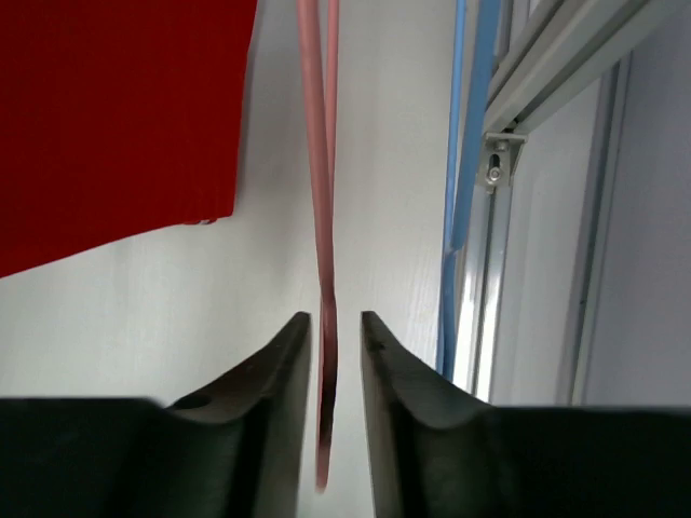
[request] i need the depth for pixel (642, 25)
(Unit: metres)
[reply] 0.179
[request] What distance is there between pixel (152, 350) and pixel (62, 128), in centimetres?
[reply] 31.9
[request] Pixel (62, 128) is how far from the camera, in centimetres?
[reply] 20.5
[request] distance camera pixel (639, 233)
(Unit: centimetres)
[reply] 37.8
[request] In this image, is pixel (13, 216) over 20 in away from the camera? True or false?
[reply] false
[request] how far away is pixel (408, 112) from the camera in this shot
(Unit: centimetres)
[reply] 43.6
